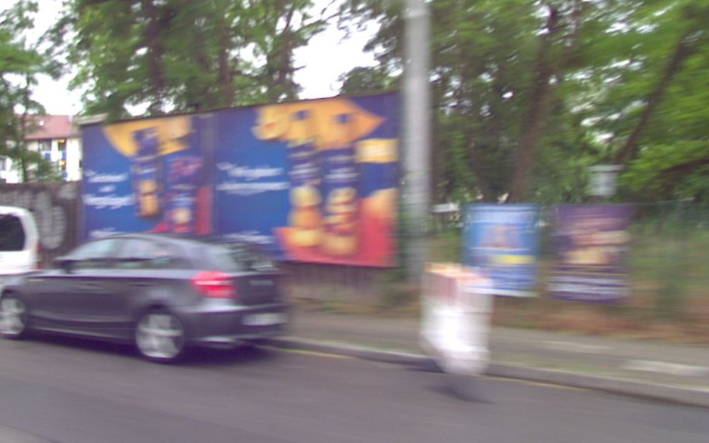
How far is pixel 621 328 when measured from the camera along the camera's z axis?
393 inches

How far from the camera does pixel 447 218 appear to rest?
1107cm

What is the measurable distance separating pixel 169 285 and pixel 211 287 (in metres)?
0.52

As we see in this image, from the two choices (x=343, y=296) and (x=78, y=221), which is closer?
(x=343, y=296)

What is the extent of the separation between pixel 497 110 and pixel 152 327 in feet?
69.9

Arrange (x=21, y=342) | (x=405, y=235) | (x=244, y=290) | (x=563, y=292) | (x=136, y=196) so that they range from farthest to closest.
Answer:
1. (x=136, y=196)
2. (x=563, y=292)
3. (x=405, y=235)
4. (x=21, y=342)
5. (x=244, y=290)

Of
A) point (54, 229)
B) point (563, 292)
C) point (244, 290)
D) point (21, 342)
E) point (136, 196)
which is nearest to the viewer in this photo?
point (244, 290)

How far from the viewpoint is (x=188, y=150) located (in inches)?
535

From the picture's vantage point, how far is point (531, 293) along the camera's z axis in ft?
34.3

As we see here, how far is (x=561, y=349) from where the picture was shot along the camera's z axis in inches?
379

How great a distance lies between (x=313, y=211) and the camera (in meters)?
12.2

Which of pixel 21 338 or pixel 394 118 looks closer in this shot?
pixel 21 338

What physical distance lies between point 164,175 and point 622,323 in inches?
317

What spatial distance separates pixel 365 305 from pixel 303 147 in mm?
2615

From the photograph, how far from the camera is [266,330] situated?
26.8ft

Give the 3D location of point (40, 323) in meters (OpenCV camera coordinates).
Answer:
(-3.81, 1.22, 8.83)

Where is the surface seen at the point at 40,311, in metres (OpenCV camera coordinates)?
(-3.83, 1.08, 8.87)

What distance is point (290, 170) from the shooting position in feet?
40.9

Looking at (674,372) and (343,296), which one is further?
(343,296)

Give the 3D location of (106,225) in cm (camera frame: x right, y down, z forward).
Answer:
(-497, 10, 1484)

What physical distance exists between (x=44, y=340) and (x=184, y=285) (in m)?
2.31

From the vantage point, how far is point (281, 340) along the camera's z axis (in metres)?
8.56

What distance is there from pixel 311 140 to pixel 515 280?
379 centimetres
